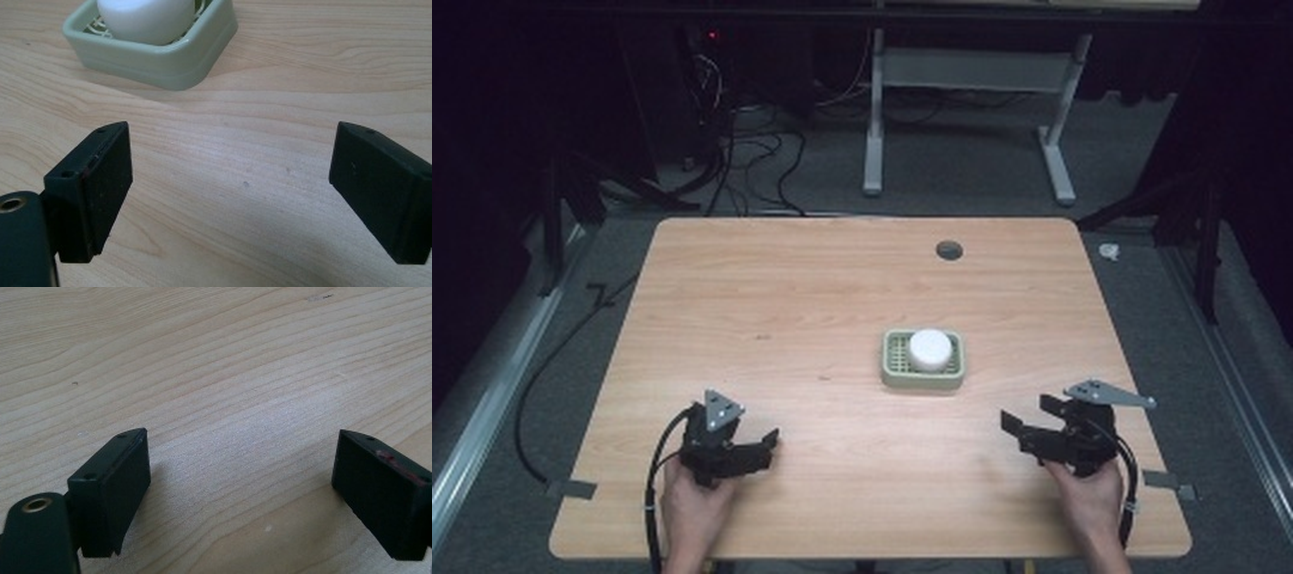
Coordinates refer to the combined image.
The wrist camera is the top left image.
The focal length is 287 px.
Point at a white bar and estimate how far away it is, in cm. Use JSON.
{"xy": [146, 4], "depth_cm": 17.8}
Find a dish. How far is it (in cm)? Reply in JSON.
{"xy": [192, 63], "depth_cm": 18.5}
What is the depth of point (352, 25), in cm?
19.6
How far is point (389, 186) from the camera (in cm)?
7.5
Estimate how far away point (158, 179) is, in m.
0.162
